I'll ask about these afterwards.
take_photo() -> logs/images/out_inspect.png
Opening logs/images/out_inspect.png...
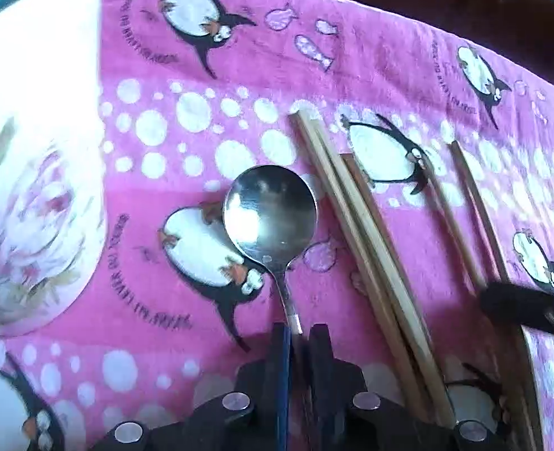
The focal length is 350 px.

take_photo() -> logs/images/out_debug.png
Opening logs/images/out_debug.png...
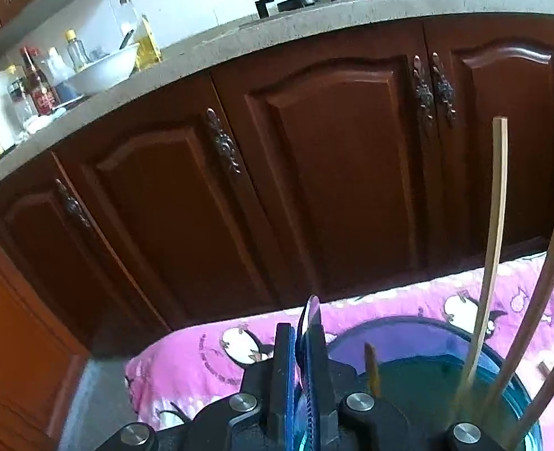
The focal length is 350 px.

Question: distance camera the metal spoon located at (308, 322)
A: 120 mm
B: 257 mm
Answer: A

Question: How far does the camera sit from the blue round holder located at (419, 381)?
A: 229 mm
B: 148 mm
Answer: B

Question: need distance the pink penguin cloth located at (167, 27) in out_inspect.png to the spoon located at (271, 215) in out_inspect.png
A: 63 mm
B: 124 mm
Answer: B

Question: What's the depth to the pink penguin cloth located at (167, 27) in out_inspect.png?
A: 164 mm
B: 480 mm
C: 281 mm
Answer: A

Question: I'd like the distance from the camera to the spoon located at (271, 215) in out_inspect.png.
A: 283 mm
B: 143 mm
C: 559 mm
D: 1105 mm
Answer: B

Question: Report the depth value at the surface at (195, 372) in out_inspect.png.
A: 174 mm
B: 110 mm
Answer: B

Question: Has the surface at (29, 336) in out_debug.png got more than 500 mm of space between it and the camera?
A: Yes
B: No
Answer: A

